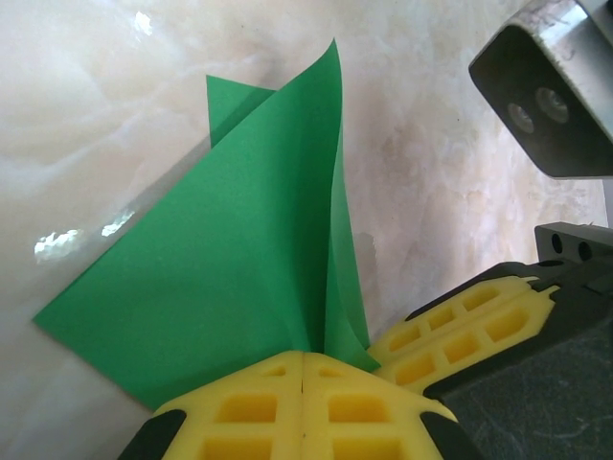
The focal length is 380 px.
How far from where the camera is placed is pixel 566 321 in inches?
2.83

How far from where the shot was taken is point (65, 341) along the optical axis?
6.5cm

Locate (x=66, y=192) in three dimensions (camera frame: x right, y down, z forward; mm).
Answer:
(-41, -7, 66)

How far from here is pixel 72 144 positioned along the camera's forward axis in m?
0.07

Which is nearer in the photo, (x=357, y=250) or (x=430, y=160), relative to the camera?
(x=357, y=250)

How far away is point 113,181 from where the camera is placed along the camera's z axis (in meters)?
0.07

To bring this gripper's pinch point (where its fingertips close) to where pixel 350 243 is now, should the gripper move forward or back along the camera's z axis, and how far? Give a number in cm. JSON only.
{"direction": "forward", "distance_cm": 2.6}

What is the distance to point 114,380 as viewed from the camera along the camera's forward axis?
0.229ft

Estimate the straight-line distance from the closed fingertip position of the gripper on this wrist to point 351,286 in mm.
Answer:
34

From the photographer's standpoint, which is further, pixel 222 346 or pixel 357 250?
pixel 357 250

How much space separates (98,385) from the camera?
0.226 ft

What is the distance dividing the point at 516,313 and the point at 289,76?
8.2cm

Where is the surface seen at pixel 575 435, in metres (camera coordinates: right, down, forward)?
(0.048, 0.035, 0.065)

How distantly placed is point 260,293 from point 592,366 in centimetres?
6.8

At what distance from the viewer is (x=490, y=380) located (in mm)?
69

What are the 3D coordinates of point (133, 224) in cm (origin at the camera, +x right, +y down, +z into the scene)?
(-3.3, -0.2, 7.4)

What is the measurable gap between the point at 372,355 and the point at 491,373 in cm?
3.9

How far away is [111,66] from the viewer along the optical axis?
72mm

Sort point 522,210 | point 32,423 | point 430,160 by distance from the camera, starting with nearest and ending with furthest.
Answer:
point 32,423 → point 430,160 → point 522,210

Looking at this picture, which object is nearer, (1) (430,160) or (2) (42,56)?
(2) (42,56)

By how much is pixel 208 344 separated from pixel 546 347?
0.07 m

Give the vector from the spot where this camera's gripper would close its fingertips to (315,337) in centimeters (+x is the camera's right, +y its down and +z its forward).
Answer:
(0.3, -0.5, 1.0)

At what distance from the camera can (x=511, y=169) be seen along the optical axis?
0.743 feet

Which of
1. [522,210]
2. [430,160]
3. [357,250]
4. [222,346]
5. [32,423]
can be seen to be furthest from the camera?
[522,210]

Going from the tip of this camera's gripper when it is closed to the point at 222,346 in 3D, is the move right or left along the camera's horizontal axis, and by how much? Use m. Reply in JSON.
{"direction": "left", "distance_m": 0.019}

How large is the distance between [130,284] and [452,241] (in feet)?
0.46

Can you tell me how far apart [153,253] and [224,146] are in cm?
2.8
